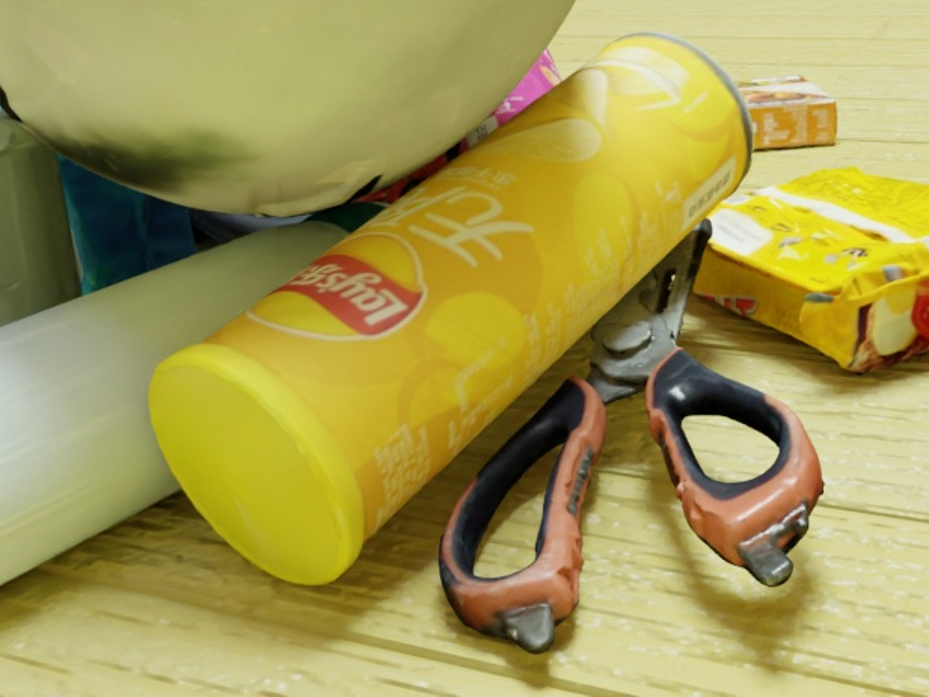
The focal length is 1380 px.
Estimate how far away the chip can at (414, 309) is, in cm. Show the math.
Edge pixels: (204, 519), (688, 42)
True size across the line of sight ≈ 20.6 cm
Size in the image = √((688 − 204)² + (519 − 42)²) = 680 px
Depth = focal length × true size / size in the image = 1380 × 20.6 / 680 = 41.8 cm
